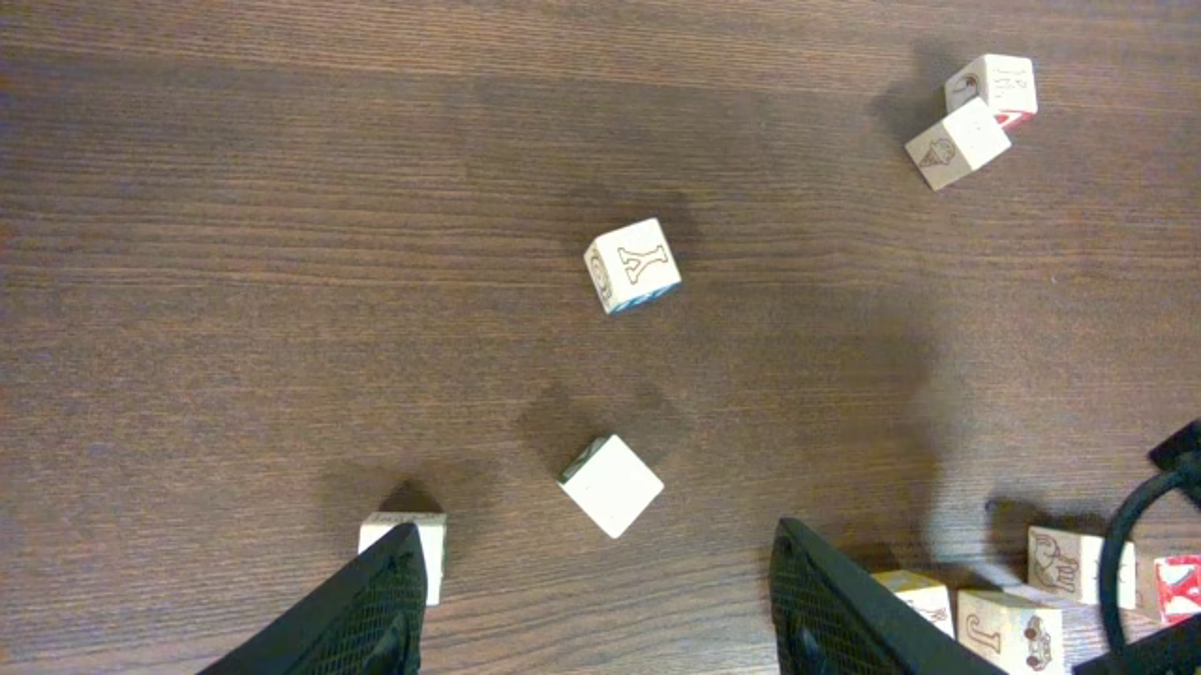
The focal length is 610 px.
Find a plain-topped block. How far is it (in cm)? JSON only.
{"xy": [961, 143], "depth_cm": 30.4}
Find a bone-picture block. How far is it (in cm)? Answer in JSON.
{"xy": [1010, 629], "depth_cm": 27.9}
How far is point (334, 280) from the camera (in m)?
0.268
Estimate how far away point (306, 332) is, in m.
0.263
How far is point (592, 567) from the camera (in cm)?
27.0
